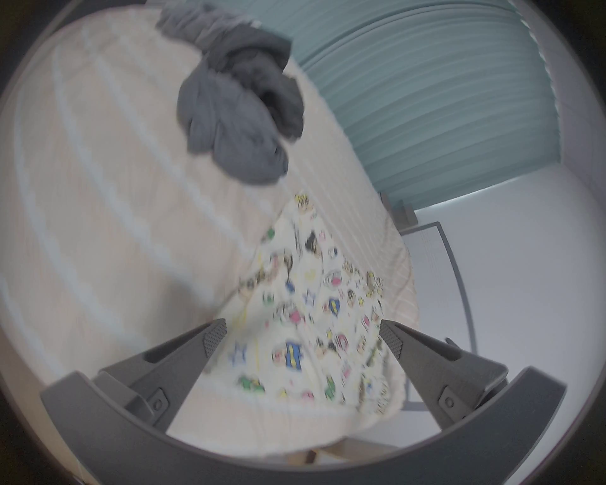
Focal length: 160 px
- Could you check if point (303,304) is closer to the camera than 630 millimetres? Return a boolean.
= True
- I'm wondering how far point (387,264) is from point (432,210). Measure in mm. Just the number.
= 1229
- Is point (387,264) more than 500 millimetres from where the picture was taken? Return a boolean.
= True
